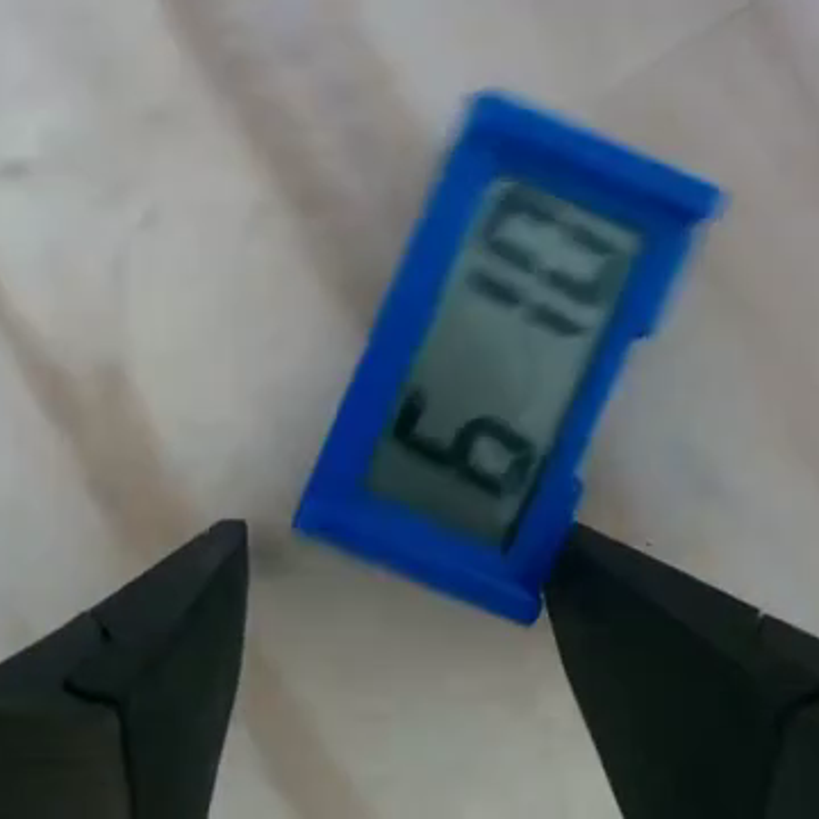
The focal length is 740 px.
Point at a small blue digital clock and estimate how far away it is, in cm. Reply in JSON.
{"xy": [563, 217], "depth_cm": 9.2}
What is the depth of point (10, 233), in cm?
11.0
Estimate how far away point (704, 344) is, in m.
0.105
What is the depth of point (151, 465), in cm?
11.1
